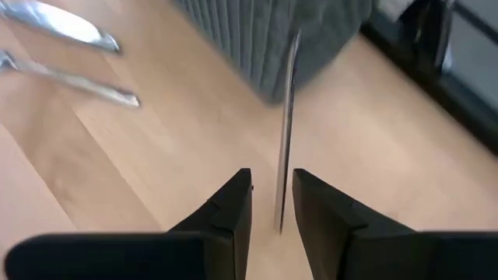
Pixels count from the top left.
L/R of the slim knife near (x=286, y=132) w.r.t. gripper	Right
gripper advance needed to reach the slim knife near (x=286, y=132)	105 mm
